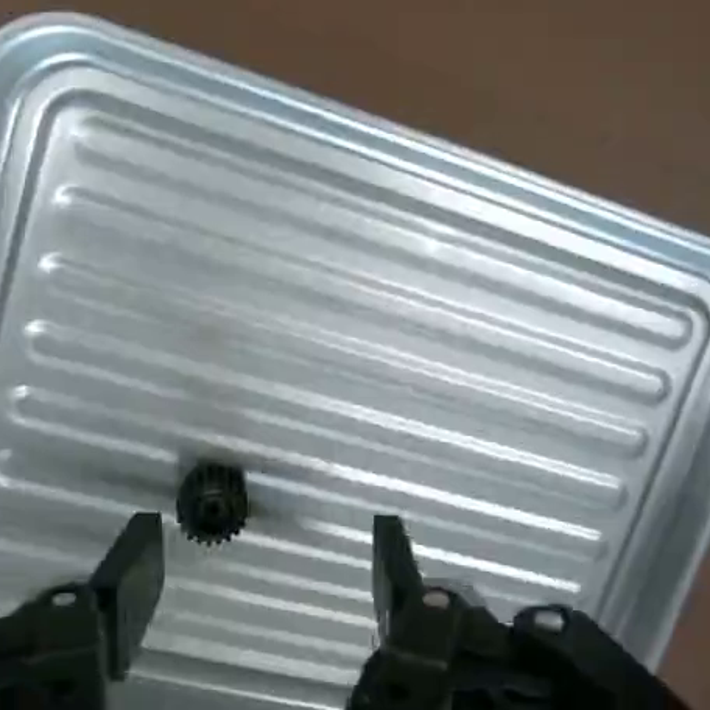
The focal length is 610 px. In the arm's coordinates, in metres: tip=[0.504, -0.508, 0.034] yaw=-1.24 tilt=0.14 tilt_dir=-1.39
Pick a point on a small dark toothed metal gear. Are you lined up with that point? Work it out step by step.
Small dark toothed metal gear: pixel (214, 508)
Where the gripper would land: (261, 490)
Offset right in the image ~ -0.015 m
Offset up in the image ~ 0.001 m
Image right, in the arm's axes = (cos(yaw), sin(yaw)) = (cos(-1.24), sin(-1.24)) = (0.325, -0.946)
Image up, in the arm's axes = (-sin(yaw), cos(yaw)) = (0.946, 0.325)
Move = offset right * image right + offset up * image up = -0.015 * (0.325, -0.946) + 0.001 * (0.946, 0.325) = (-0.004, 0.015) m
Target = tip + move = (0.504, -0.508) + (-0.004, 0.015) = (0.500, -0.493) m
Distance to move = sqrt((-0.004)**2 + 0.015**2) = 0.016 m
Lined up (within 0.02 m)? 0.016 < 0.02, so yes
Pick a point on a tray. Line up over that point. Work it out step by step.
Tray: pixel (190, 257)
Where the gripper would land: (261, 490)
Offset right in the image ~ -0.020 m
Offset up in the image ~ 0.072 m
Image right, in the arm's axes = (cos(yaw), sin(yaw)) = (cos(-1.24), sin(-1.24)) = (0.325, -0.946)
Image up, in the arm's axes = (-sin(yaw), cos(yaw)) = (0.946, 0.325)
Move = offset right * image right + offset up * image up = -0.020 * (0.325, -0.946) + 0.072 * (0.946, 0.325) = (0.062, 0.042) m
Target = tip + move = (0.504, -0.508) + (0.062, 0.042) = (0.566, -0.466) m
Distance to move = sqrt(0.062**2 + 0.042**2) = 0.075 m
Lined up already (within 0.02 m)? 0.075 >= 0.02, so no
